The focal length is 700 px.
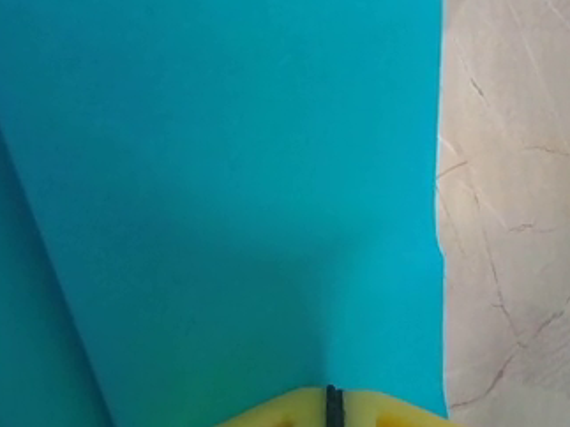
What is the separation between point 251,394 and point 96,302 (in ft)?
0.088

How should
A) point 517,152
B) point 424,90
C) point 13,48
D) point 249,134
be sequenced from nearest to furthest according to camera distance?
point 13,48
point 249,134
point 424,90
point 517,152

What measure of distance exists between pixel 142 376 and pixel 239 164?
26mm

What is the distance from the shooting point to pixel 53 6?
0.066 meters

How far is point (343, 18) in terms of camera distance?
0.309ft

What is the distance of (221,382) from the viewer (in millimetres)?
87

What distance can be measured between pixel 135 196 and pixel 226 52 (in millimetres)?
20

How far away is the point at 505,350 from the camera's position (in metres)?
0.146

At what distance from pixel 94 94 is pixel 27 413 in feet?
0.104

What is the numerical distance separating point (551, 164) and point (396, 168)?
0.202 ft

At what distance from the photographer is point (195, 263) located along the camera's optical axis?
8.2 cm

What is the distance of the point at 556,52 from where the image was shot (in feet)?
0.482

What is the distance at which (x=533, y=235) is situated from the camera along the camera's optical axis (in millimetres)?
150

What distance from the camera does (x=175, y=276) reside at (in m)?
0.080

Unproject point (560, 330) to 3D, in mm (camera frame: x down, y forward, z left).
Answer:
(29, 168, -68)

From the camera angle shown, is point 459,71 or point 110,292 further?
point 459,71

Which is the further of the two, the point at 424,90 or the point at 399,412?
the point at 424,90

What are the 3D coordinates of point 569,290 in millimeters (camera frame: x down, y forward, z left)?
(19, 169, -70)

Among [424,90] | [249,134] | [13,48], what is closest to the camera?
[13,48]

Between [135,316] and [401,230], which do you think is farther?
[401,230]

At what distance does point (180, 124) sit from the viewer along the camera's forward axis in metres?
0.078

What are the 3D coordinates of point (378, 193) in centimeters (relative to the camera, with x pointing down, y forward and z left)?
(-0.3, 10.5, -1.4)

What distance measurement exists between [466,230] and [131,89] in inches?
2.98
